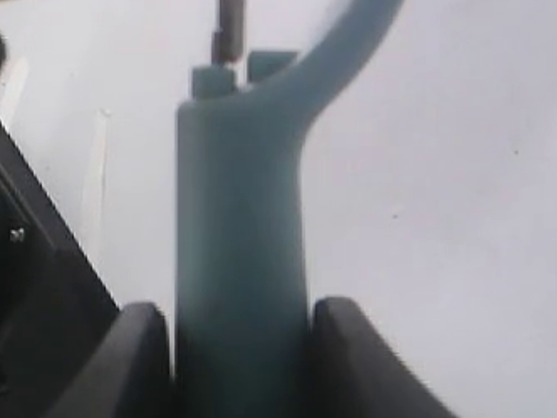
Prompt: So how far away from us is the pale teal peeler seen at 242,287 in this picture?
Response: about 0.104 m

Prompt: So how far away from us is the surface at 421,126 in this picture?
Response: about 0.290 m

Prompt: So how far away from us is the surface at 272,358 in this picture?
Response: about 0.104 m

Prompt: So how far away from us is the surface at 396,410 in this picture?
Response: about 0.089 m

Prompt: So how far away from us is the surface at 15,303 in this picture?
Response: about 0.480 m

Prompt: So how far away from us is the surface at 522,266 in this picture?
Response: about 0.265 m

